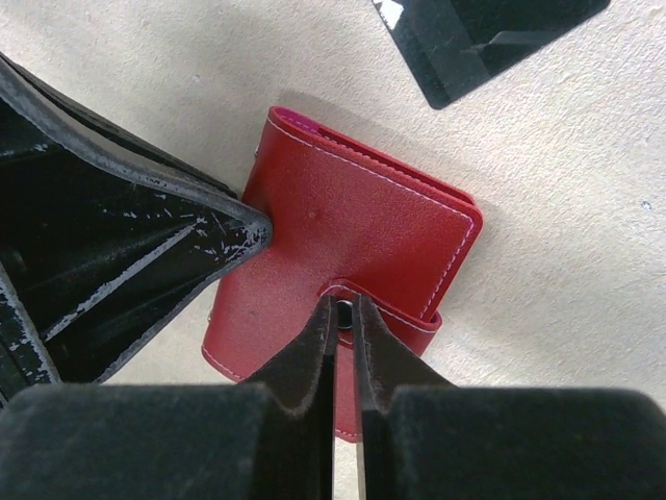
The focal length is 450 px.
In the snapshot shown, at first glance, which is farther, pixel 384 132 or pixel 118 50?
pixel 118 50

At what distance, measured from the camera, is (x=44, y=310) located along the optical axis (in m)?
0.100

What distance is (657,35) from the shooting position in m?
0.113

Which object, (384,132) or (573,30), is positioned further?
(384,132)

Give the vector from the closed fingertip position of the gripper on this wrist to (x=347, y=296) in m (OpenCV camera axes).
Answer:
(0.001, -0.002, 0.002)

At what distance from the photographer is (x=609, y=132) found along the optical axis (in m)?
0.124

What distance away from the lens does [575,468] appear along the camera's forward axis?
0.097 ft

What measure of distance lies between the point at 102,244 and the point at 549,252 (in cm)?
12.8

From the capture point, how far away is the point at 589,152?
0.419ft

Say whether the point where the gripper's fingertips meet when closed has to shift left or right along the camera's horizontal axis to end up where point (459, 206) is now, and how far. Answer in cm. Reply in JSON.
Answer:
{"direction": "right", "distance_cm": 3.3}

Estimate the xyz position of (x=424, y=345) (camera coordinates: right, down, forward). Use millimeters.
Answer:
(31, 32, 152)

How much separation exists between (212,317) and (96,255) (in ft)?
0.251

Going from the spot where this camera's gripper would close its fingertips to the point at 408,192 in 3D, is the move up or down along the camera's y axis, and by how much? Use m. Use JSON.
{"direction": "up", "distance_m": 0.035}

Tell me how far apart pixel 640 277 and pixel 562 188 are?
3.7cm

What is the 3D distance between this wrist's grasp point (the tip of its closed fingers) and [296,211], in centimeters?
3.4

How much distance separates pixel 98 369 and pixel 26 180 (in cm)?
5.1

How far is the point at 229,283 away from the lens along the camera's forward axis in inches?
6.72

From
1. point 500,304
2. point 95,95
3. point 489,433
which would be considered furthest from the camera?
point 95,95

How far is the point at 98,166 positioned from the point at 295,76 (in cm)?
7.8

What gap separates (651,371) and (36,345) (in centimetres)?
17.5

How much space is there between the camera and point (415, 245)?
0.457ft

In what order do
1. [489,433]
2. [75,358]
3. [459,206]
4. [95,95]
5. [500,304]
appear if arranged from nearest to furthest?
[489,433]
[75,358]
[459,206]
[500,304]
[95,95]

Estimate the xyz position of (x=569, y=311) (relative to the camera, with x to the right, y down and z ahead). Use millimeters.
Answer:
(78, 20, 145)

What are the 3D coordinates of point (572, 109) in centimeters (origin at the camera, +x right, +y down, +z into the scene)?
(6.8, -4.0, 12.6)

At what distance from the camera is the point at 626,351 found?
0.471 ft

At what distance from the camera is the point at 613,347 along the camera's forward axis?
145 millimetres

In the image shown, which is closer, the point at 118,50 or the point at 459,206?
the point at 459,206
